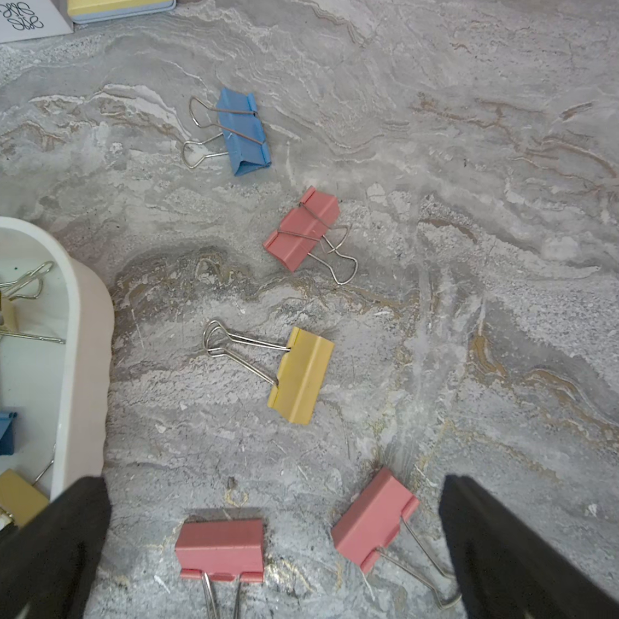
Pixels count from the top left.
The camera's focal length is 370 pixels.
Is the yellow clip at <304, 362> left or right of the gripper, and by how much? I need it in mm. A rough figure will do. Return JSON. Positive means right. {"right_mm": 15}
What is the Euclidean distance from the gripper fingertips to the pink clip at <366, 529>? I need it in mm. A rough figure will do. Return JSON. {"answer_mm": 154}
I'd like the distance from the camera to the yellow clip at <304, 362>. I need it in mm. A rough figure will do. Return JSON. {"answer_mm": 224}
